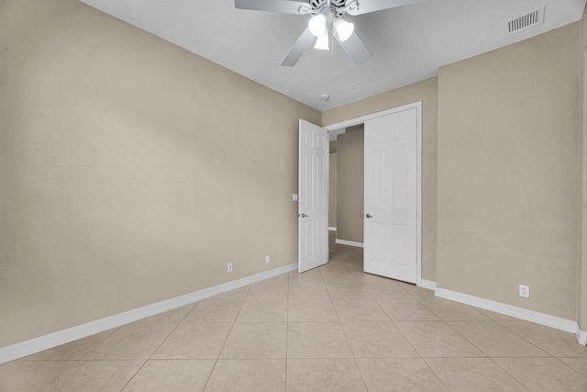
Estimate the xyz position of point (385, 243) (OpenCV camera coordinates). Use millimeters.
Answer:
(1442, 746, 3598)

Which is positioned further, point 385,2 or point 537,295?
point 537,295

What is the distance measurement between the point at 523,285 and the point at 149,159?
4080mm

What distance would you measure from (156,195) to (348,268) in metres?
3.16

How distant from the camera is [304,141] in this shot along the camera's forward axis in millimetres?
3781

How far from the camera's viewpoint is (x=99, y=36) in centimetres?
209

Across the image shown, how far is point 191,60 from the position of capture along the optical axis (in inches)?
106

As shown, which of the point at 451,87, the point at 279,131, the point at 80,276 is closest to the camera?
the point at 80,276

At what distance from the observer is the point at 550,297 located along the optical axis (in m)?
2.24

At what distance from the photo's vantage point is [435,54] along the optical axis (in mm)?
2643

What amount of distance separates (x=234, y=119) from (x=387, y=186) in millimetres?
2473

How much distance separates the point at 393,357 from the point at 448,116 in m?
2.75

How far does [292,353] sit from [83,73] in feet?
9.68

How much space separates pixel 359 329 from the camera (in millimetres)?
2162

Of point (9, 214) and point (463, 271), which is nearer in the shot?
point (9, 214)

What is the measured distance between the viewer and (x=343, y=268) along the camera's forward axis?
13.2 ft

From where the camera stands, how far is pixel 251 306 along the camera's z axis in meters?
2.62

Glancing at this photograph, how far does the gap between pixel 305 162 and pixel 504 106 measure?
2.49 meters

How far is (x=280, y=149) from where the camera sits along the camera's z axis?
12.1ft

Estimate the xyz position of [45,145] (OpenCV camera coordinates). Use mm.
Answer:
(-2001, -407, 1854)

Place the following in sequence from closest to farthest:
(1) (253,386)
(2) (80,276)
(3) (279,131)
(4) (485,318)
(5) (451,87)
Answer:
(1) (253,386), (2) (80,276), (4) (485,318), (5) (451,87), (3) (279,131)

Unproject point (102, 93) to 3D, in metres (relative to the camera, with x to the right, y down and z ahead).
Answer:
(-1.75, -0.94, 2.10)

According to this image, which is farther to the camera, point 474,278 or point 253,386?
point 474,278
